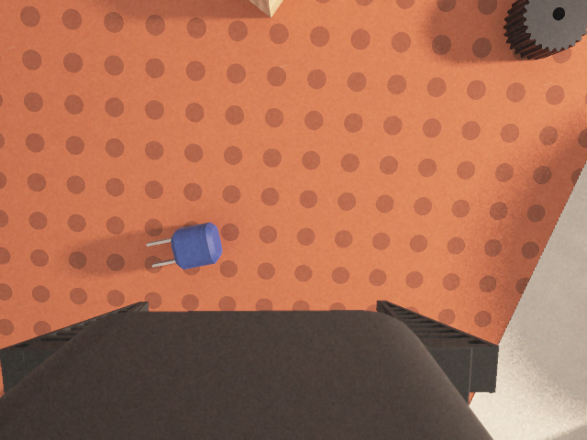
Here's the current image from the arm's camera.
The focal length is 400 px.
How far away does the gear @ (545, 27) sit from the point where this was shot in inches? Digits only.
8.3

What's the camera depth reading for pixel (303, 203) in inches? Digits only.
9.6

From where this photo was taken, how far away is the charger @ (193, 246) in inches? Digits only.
8.7

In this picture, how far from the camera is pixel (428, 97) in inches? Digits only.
9.2

